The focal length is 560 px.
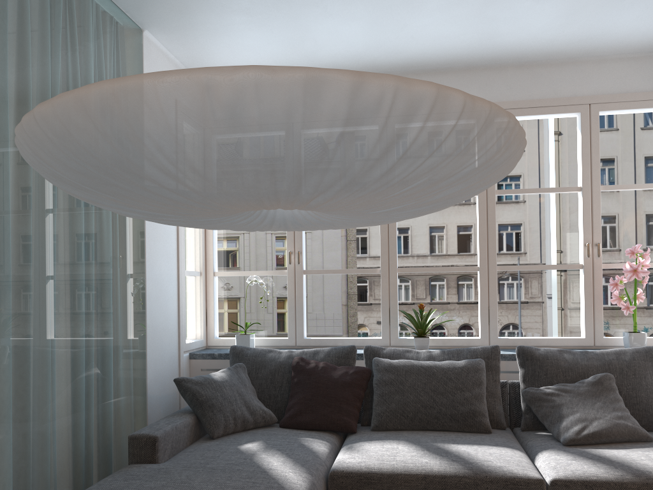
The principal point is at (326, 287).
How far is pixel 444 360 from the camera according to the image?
3.38m

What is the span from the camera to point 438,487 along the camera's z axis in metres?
2.48

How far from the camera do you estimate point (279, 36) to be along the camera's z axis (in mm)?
3447

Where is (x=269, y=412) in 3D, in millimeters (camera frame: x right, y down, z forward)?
(-332, 728, 3283)

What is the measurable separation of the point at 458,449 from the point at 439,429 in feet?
1.15

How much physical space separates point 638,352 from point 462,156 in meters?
2.50

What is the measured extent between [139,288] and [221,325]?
61.7 meters

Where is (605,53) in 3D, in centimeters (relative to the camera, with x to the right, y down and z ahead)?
(187, -156, 377)

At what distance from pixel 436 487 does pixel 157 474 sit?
1.22m

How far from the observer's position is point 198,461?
262 centimetres

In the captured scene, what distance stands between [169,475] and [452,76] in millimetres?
3191

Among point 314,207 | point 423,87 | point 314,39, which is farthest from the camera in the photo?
point 314,39

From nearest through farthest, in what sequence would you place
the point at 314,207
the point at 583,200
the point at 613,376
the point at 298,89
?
1. the point at 298,89
2. the point at 314,207
3. the point at 613,376
4. the point at 583,200

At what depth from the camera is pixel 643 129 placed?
155 ft

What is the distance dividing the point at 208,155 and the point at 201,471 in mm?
1701

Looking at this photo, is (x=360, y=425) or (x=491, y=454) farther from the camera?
(x=360, y=425)

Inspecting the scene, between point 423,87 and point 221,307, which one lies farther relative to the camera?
point 221,307

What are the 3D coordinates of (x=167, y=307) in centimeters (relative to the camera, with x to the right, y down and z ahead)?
(-102, 13, 361)

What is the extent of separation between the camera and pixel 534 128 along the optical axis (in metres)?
53.9

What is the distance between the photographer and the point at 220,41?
3.50 m

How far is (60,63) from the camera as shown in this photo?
2.56m

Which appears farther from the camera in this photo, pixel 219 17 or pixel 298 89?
pixel 219 17

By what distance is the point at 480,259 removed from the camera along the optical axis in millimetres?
3945
